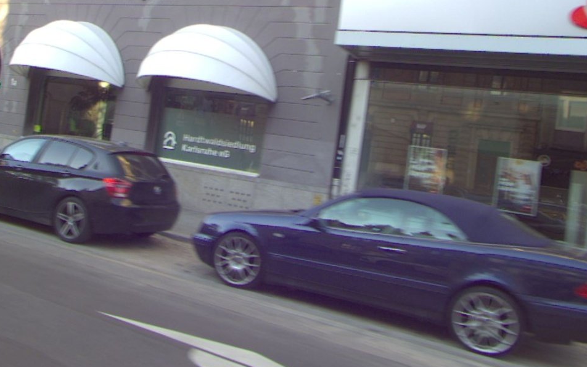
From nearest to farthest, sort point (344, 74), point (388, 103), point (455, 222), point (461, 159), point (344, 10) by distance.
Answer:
point (455, 222)
point (344, 10)
point (344, 74)
point (388, 103)
point (461, 159)

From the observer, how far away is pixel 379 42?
10.3 m

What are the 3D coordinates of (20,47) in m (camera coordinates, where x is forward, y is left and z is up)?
(15.13, 7.19, 3.44)

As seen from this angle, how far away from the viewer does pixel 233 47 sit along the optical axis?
1177 cm

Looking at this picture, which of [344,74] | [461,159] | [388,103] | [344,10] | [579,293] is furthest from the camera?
[461,159]

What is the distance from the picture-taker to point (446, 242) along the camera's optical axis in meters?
7.63

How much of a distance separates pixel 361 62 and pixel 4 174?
6.71m

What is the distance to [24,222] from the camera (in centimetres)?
921

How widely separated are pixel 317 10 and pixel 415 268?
700 centimetres

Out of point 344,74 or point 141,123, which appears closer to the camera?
point 344,74

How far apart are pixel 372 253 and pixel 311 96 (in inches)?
236

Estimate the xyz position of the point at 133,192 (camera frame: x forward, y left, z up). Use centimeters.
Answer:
(807, 217, -11)

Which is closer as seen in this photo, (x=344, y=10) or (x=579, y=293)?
(x=579, y=293)

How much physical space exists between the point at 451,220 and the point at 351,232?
1015mm

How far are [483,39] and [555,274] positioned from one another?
4772mm

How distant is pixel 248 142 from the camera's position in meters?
12.8

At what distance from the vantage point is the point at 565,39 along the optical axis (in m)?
9.24

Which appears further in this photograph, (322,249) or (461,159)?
(461,159)

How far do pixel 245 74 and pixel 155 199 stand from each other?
13.3ft

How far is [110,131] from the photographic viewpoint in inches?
657

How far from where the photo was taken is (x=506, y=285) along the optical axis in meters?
6.01

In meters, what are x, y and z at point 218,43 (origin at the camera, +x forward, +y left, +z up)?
(11.70, 1.47, 2.64)

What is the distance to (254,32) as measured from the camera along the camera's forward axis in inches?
491
